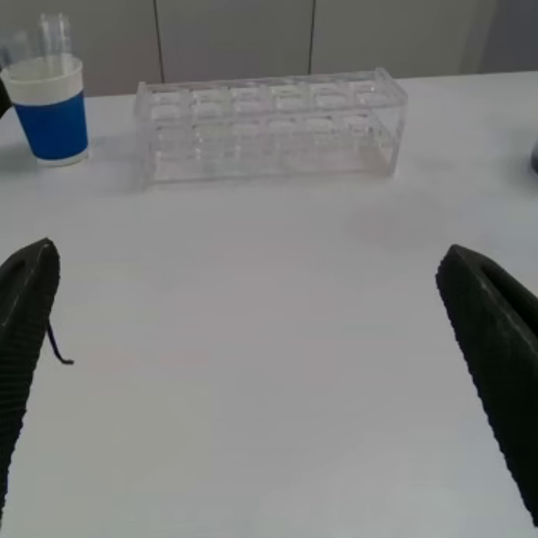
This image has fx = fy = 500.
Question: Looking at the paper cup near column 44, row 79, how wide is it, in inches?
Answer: around 2.5 in

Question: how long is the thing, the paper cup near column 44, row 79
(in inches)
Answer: around 4.0 in

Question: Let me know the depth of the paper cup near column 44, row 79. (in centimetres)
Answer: around 46.3 cm

